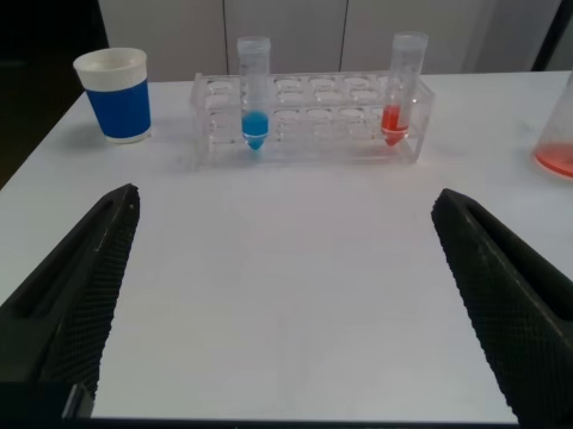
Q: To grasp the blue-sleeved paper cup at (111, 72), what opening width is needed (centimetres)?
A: That'd be about 6.3 centimetres.
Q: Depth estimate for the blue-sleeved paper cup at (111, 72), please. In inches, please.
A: It's roughly 15.6 inches from the lens.
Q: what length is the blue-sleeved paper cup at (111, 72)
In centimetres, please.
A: I'd guess 10.6 centimetres.
